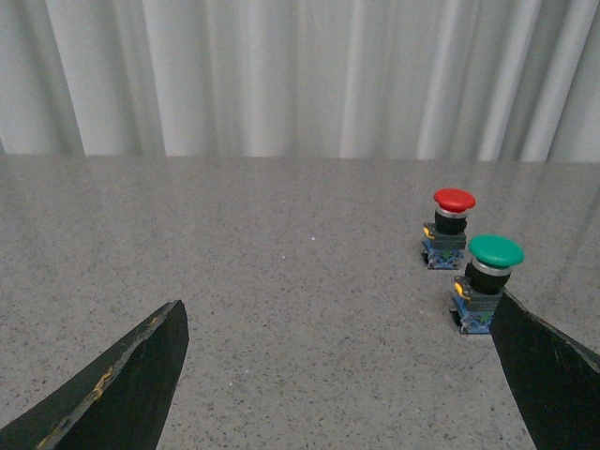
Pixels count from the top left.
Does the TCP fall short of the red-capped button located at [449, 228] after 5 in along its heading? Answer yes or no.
yes
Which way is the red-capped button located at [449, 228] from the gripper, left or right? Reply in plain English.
To reach the red-capped button located at [449, 228], the hand has to go right.
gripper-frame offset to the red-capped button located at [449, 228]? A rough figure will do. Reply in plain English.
In the end effector's own frame, reaching the red-capped button located at [449, 228] takes a move of 5 in right, 4 in down and 9 in forward.
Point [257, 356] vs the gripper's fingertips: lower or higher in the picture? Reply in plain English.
In the picture, point [257, 356] appears lower than the gripper's fingertips.
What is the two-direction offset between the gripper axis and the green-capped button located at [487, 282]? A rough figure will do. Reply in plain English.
The sideways and vertical offset from the gripper's axis to the green-capped button located at [487, 282] is 5 in right and 4 in down.
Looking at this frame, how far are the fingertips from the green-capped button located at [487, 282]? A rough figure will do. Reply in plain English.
Measured at the fingertips, my distance to the green-capped button located at [487, 282] is 9 in.
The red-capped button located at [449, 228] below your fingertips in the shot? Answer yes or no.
No.
